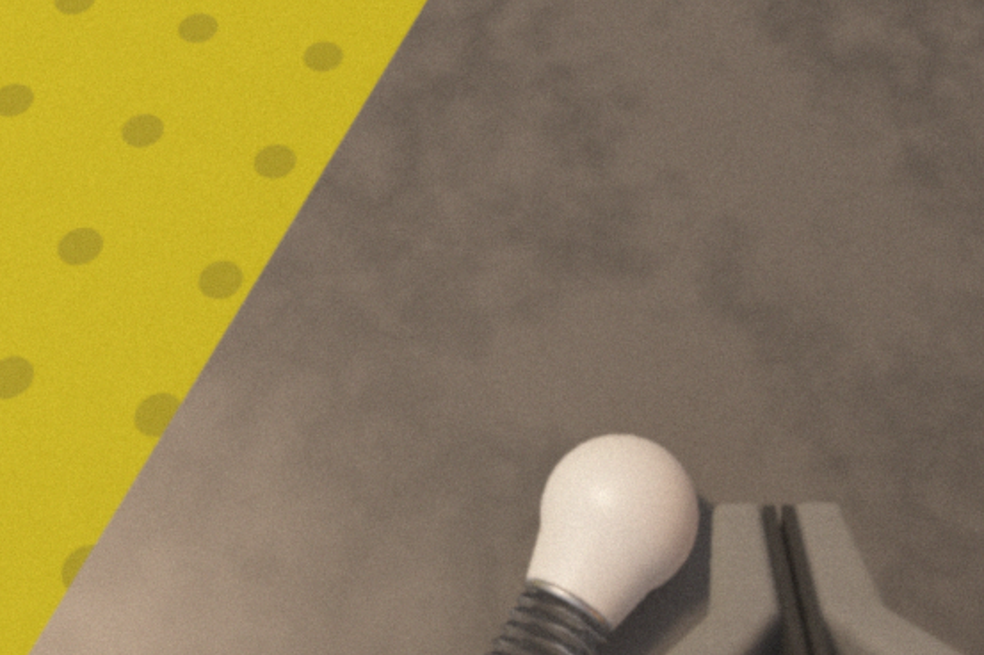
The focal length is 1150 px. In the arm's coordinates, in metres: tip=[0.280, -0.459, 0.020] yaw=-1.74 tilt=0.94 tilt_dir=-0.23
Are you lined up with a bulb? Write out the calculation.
Bulb: pixel (591, 565)
Where the gripper would land, going straight down: (698, 646)
Gap right in the image: about -0.021 m
Gap up in the image: about 0.009 m
Image right, in the arm's axes = (cos(yaw), sin(yaw)) = (cos(-1.74), sin(-1.74)) = (-0.168, -0.986)
Image up, in the arm's axes = (-sin(yaw), cos(yaw)) = (0.986, -0.168)
Move = gap right * image right + gap up * image up = -0.021 * (-0.168, -0.986) + 0.009 * (0.986, -0.168) = (0.012, 0.019) m
Goal = tip + move = (0.280, -0.459) + (0.012, 0.019) = (0.292, -0.440) m
Distance to move = sqrt(0.012^2 + 0.019^2) = 0.022 m
Lined up (within 0.02 m)? 0.022 >= 0.02, so no
